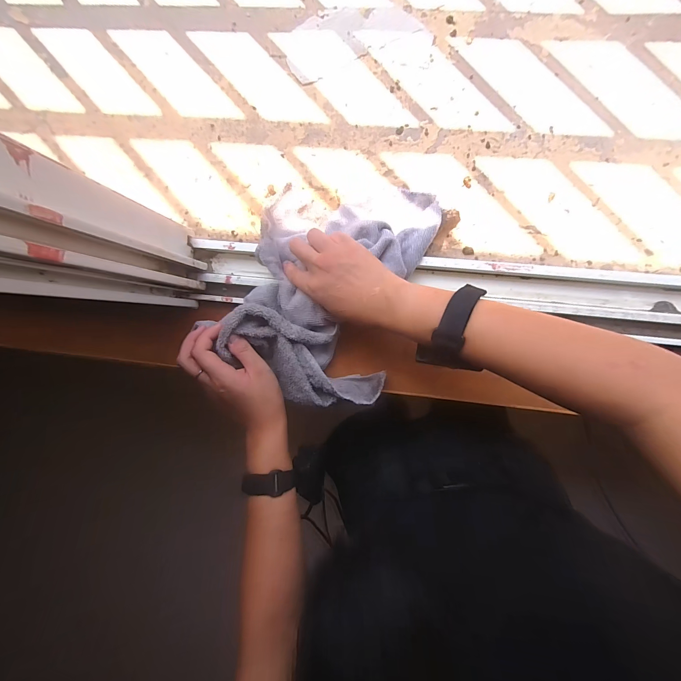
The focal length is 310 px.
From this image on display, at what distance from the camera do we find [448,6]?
0.412 m

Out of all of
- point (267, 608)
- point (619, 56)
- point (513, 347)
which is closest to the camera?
point (513, 347)

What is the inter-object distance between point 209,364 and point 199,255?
177 millimetres

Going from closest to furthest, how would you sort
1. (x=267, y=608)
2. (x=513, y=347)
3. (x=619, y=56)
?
(x=513, y=347)
(x=267, y=608)
(x=619, y=56)

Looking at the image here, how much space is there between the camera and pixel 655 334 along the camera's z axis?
38.0 centimetres

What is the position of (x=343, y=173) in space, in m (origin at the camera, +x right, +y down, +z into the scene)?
(0.004, -0.236, 0.431)

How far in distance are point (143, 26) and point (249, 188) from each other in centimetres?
28.6

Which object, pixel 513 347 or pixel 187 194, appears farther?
pixel 187 194

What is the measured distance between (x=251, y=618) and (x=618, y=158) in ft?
2.250

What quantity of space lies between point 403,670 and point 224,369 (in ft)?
1.007

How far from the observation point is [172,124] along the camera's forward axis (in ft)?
1.479

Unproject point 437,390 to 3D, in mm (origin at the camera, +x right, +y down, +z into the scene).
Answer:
(131, 68, 412)

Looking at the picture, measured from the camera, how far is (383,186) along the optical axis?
42.1 cm

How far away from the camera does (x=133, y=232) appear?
310 mm

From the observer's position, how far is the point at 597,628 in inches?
8.05

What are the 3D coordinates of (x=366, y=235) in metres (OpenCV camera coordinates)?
(0.032, -0.126, 0.368)

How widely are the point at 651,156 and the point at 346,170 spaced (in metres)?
0.398

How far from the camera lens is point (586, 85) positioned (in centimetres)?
40.5

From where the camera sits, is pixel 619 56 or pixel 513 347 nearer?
pixel 513 347

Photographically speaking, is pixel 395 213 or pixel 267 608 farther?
pixel 395 213

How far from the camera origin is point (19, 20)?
0.460 meters

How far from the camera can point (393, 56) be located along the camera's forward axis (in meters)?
0.419

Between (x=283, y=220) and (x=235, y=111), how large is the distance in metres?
0.180
